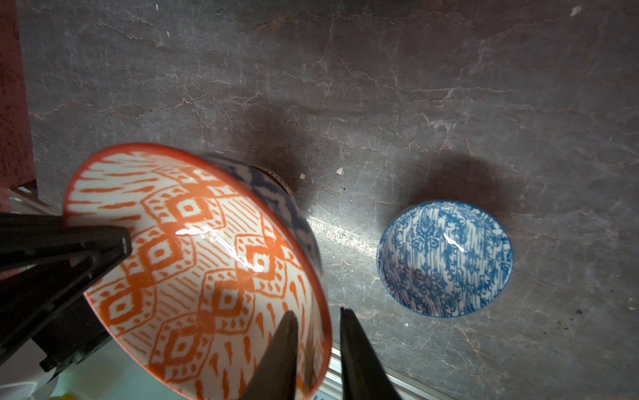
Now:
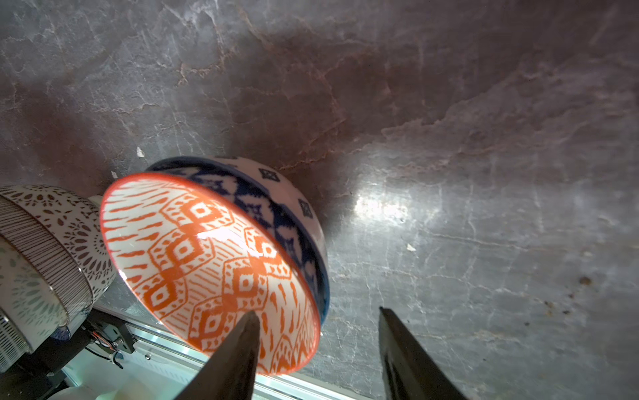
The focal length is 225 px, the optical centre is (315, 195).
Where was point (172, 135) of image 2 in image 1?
[376, 171]
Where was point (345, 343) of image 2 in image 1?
[422, 334]
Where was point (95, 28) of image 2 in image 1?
[363, 99]
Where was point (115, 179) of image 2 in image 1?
[300, 179]
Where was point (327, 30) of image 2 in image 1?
[506, 161]
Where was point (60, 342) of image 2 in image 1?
hidden
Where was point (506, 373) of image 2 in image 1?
[522, 364]
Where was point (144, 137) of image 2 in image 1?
[352, 164]
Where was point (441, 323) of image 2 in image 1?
[496, 326]
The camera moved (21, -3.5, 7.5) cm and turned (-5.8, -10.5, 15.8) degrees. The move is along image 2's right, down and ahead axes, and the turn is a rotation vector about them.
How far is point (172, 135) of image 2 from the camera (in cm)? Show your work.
In image 1: (376, 171)
Lens distortion: small
Without the rotation = (376, 171) rotated by (5.8, 10.5, -15.8) degrees = (411, 122)
Disparity in x = 411 - 172 = 239 px
Pixels from centre = 411 - 315 = 96 px
Depth = (focal length * move right - pixels from centre * move ahead) / disparity = (225 * 21 - 96 * 7.5) / 239 = (4725 - 720) / 239 = 4005 / 239 = 16.8 cm
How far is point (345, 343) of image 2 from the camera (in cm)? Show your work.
In image 1: (422, 334)
Lens distortion: small, but non-square pixels can throw off triangulation
Depth ~ 20.8 cm
